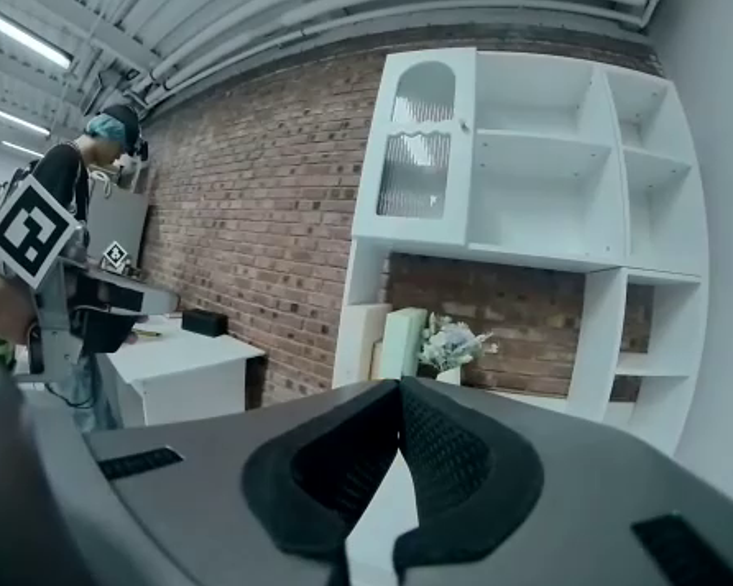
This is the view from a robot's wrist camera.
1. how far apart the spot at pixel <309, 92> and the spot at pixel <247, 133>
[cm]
Approximately 46.6 centimetres.
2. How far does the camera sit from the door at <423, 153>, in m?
Somewhere near 0.579 metres.
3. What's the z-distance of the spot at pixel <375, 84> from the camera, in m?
It's about 0.965 metres away.
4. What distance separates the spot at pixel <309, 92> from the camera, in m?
Depth: 1.114 metres.
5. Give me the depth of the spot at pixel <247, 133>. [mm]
Approximately 1281 millimetres.
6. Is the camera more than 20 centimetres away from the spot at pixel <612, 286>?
yes
